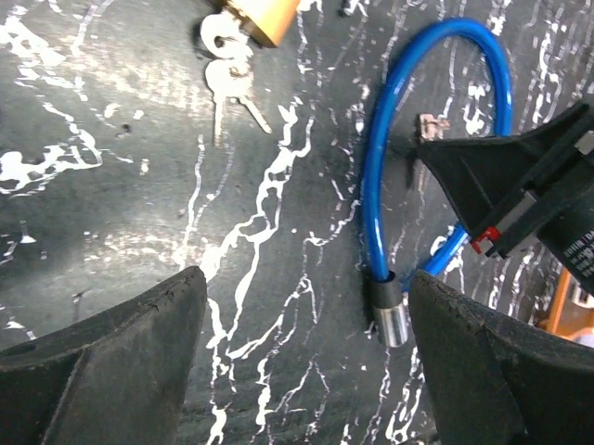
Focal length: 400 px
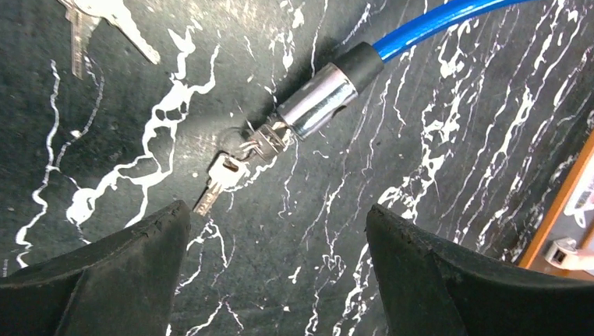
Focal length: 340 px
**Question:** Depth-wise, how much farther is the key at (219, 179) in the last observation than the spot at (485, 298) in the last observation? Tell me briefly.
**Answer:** About 0.130 m further away.

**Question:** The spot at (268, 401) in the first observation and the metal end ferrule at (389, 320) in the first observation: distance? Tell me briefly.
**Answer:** Looks like 0.106 m.

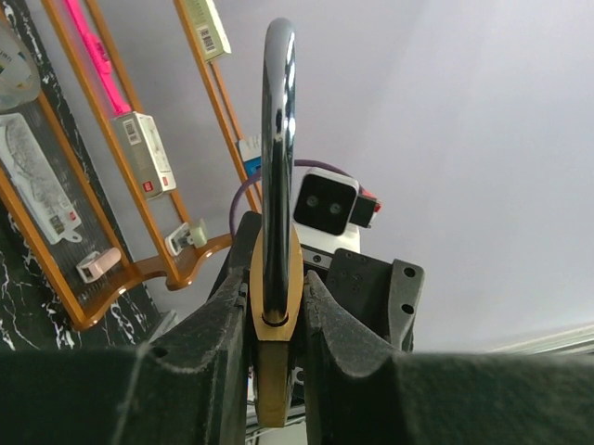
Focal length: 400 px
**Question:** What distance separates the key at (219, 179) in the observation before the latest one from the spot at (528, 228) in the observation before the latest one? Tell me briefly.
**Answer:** Straight line: 0.446 m.

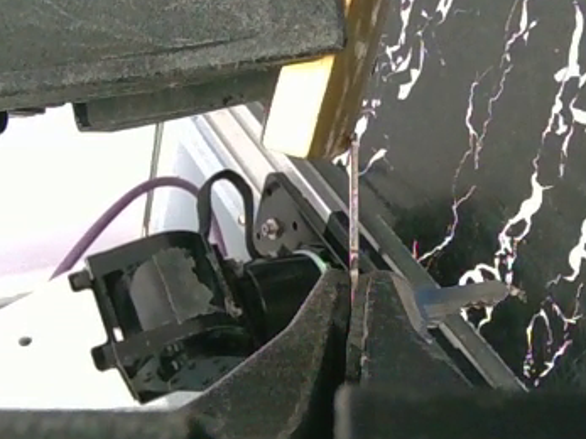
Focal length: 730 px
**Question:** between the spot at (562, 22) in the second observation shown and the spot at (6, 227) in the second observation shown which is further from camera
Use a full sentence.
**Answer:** It would be the spot at (562, 22) in the second observation shown.

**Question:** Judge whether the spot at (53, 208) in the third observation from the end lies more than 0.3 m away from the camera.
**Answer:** no

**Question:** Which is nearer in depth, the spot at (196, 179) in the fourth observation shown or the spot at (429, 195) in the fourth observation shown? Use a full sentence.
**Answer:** The closer one is the spot at (429, 195) in the fourth observation shown.

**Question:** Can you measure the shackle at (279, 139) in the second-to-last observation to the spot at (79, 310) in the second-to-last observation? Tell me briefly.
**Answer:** Best guess: 0.555 m.

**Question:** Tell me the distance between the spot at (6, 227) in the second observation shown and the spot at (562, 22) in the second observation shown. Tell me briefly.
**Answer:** Estimated: 0.426 m.

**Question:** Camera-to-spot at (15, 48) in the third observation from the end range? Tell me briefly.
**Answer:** About 0.126 m from the camera.

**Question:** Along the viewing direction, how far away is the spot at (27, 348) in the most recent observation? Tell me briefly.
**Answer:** 0.381 m from the camera.

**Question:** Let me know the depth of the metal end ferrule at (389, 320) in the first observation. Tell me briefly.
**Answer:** I'd estimate 0.302 m.

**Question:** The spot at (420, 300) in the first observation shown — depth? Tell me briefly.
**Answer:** 0.131 m or so.

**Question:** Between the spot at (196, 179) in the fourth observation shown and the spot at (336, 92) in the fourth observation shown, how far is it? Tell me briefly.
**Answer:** I'd say 0.547 m.

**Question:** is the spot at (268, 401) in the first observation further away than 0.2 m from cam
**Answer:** yes

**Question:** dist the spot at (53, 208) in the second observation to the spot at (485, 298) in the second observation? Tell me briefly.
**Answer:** Approximately 0.179 m.

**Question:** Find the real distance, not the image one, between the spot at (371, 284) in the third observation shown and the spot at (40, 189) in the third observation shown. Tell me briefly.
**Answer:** About 0.490 m, straight-line.

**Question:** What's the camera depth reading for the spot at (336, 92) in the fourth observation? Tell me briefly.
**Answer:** Somewhere near 0.122 m.

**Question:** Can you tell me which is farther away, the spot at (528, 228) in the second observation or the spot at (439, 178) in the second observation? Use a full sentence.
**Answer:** The spot at (528, 228) in the second observation is further away.

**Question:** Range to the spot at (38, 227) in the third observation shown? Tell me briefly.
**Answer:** About 0.515 m from the camera.

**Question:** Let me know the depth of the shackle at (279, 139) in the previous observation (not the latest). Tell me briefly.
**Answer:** Approximately 0.092 m.

